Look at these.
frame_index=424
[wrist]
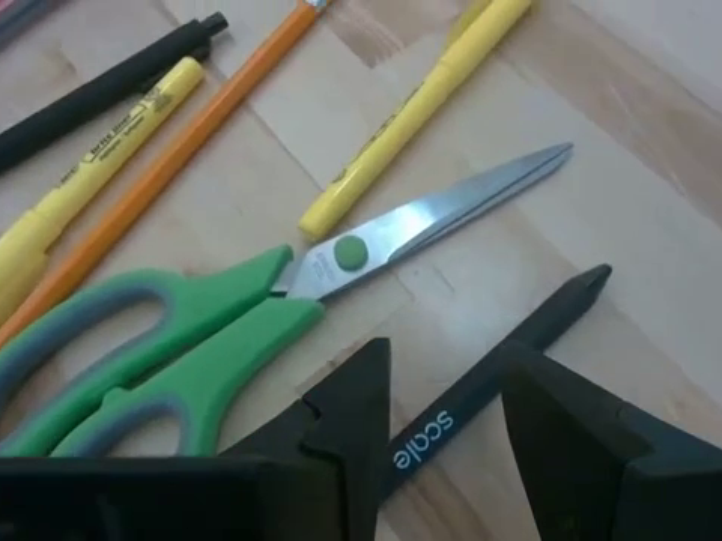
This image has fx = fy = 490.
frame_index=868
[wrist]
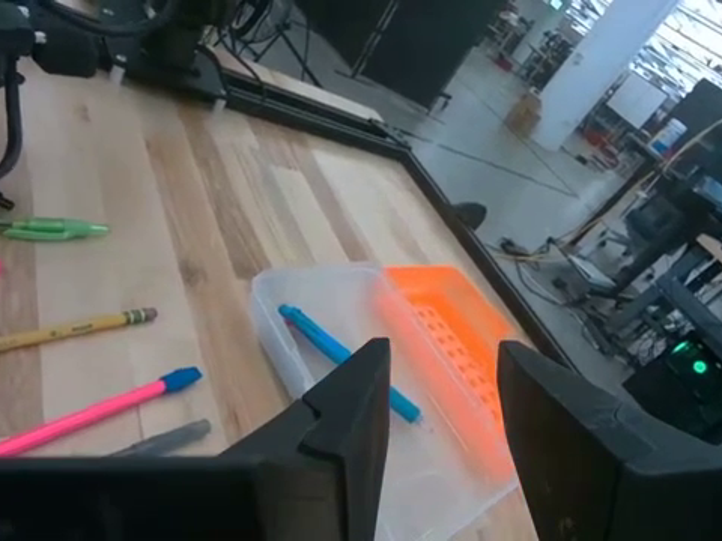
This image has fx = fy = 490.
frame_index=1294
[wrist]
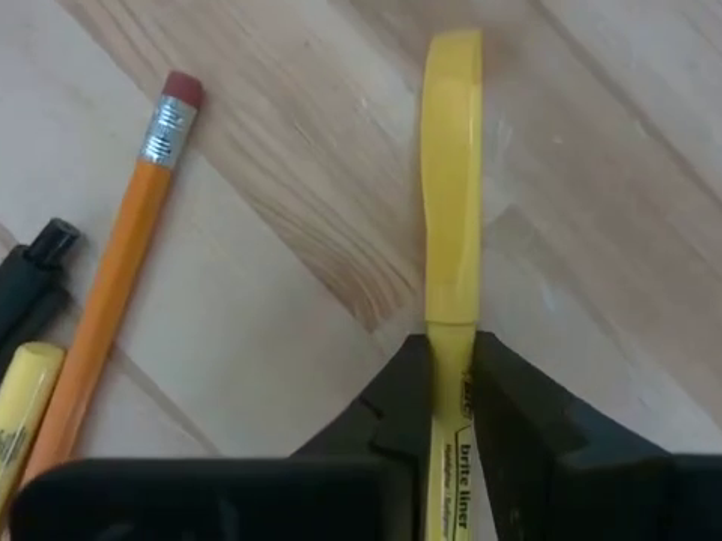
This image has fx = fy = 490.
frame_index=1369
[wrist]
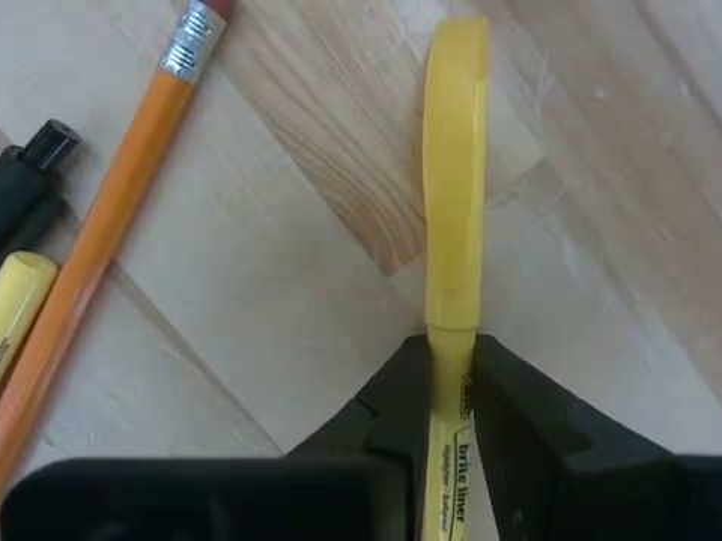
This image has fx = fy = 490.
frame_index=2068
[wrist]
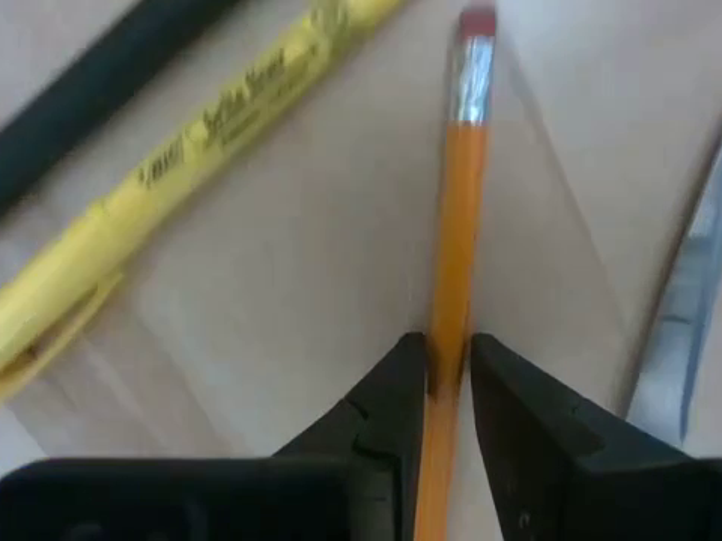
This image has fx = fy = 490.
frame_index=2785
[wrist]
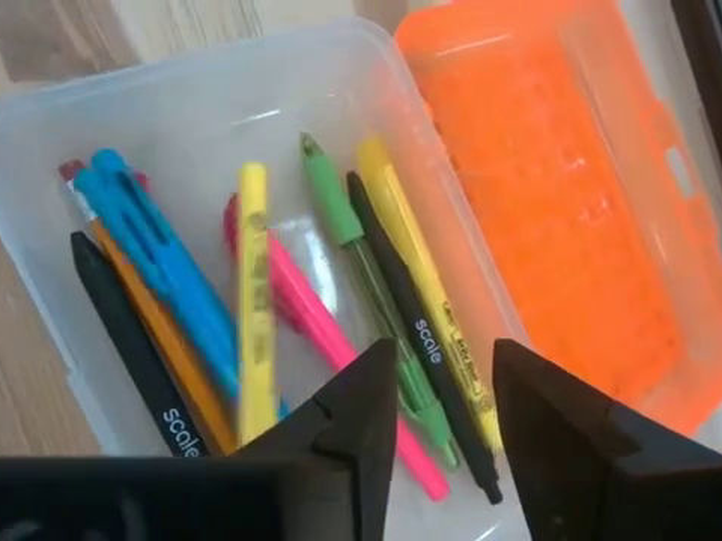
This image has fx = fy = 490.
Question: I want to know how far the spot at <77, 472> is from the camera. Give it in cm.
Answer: around 3.6 cm

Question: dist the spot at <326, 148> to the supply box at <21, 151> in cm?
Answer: around 9.5 cm

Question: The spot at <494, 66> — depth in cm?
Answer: around 23.1 cm

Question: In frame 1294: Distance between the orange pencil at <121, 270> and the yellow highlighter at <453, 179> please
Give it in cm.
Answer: around 6.6 cm

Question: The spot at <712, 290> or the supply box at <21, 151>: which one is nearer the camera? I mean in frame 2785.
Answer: the supply box at <21, 151>

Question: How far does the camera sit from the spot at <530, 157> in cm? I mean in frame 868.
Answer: around 496.4 cm

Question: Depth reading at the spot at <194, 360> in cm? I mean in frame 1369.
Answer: around 10.5 cm

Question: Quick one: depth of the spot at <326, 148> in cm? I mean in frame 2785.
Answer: around 19.0 cm

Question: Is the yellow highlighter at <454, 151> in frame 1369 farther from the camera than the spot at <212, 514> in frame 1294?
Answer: yes

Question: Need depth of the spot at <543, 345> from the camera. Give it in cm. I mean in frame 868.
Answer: around 57.7 cm

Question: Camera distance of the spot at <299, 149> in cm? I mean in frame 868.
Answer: around 62.5 cm

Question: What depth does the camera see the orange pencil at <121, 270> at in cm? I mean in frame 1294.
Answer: around 9.8 cm

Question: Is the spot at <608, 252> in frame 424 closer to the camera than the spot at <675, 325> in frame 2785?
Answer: yes

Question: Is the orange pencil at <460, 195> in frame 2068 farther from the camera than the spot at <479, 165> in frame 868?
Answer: no

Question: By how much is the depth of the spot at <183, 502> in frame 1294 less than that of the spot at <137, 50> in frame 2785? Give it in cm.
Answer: 14.5 cm

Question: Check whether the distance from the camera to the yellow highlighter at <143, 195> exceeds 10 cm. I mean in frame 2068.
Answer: no

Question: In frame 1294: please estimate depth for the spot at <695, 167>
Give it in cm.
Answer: around 9.4 cm

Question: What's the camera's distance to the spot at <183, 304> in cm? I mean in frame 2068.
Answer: around 10.1 cm

